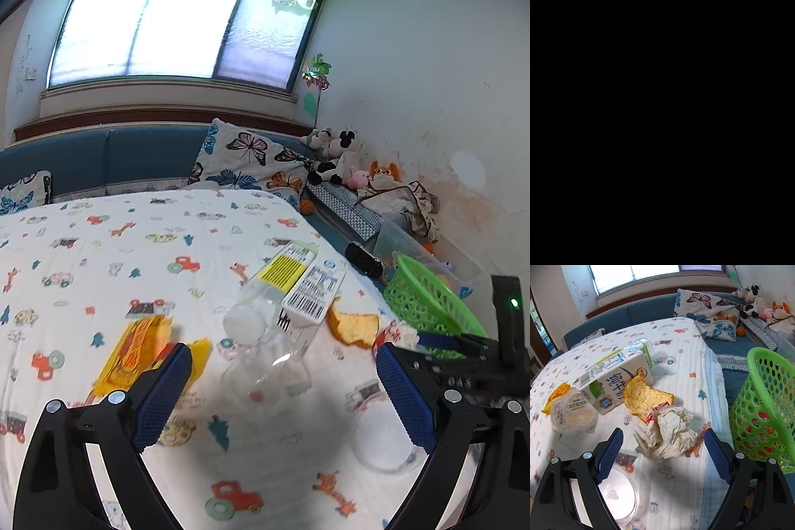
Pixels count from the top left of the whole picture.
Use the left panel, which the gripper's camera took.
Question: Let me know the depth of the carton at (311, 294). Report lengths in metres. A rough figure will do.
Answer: ~0.24 metres

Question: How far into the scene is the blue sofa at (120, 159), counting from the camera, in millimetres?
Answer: ~976 millimetres

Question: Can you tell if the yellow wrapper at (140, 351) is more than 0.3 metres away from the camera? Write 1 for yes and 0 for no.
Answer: 0

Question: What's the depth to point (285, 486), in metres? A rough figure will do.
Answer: ~0.14 metres

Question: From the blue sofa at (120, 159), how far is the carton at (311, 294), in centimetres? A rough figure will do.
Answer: ~117 centimetres

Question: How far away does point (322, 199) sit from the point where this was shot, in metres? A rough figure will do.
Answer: ~1.28 metres

